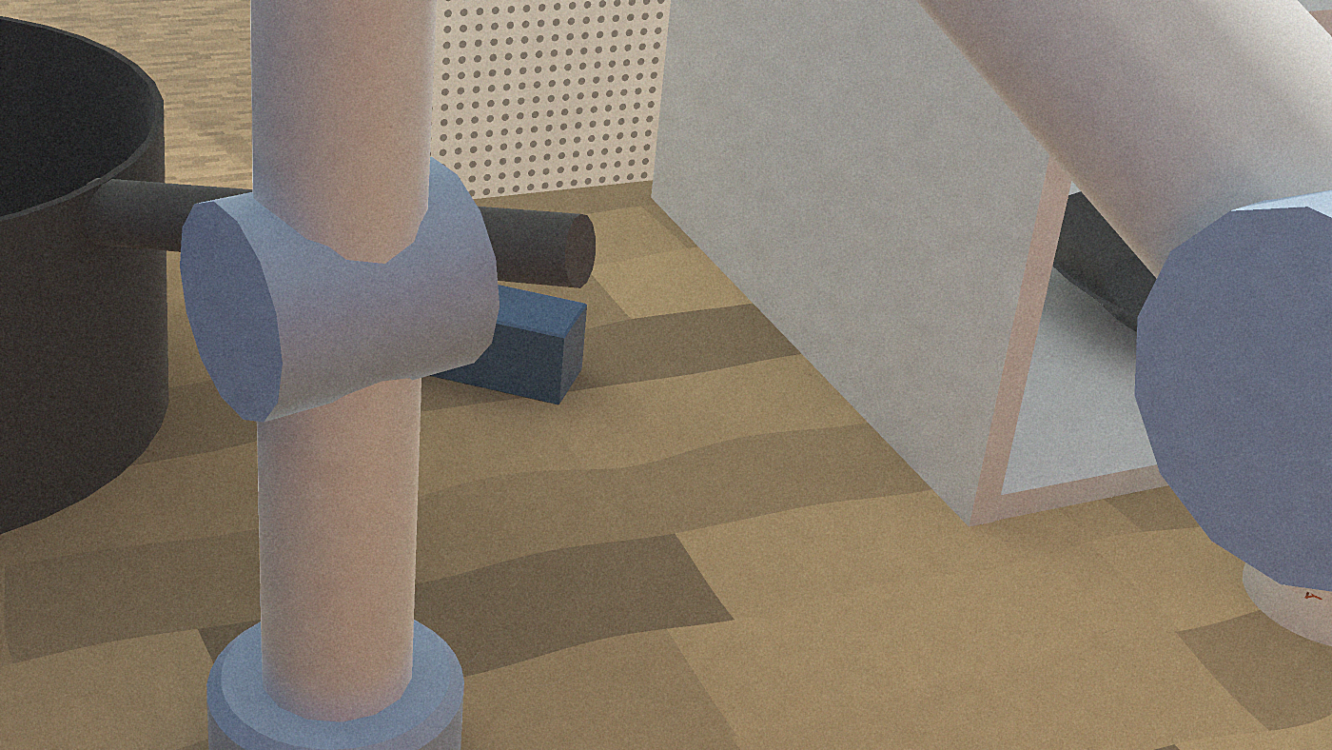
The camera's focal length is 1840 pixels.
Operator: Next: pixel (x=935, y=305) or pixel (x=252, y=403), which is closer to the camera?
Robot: pixel (x=252, y=403)
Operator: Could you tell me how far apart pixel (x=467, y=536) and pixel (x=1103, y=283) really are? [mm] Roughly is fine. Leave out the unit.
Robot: 335
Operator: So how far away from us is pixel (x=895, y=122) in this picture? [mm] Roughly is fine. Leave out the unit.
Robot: 682
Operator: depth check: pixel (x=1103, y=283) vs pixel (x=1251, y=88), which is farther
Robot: pixel (x=1103, y=283)
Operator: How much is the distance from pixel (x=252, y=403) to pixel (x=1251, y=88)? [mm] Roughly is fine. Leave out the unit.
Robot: 263
